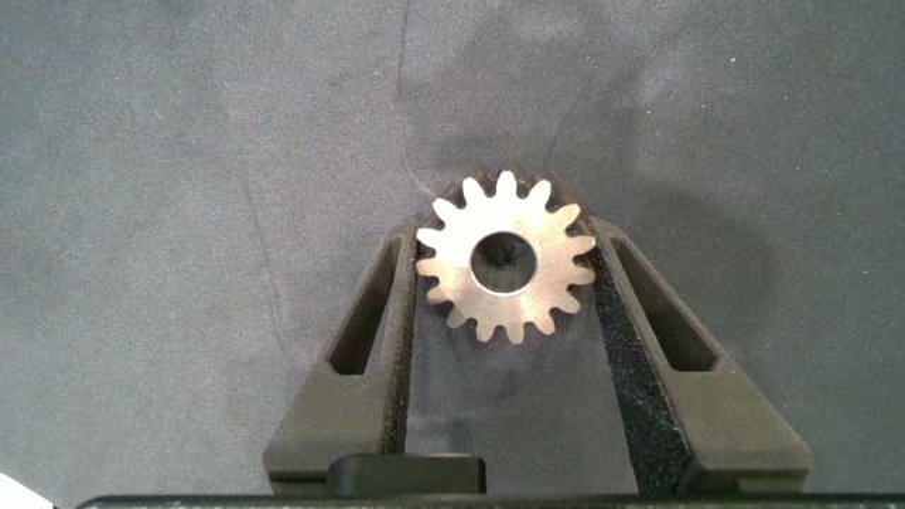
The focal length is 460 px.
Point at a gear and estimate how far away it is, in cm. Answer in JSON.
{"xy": [501, 228], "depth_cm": 10.9}
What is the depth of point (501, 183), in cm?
10.7
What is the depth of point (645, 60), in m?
0.110
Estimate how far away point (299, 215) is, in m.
0.136
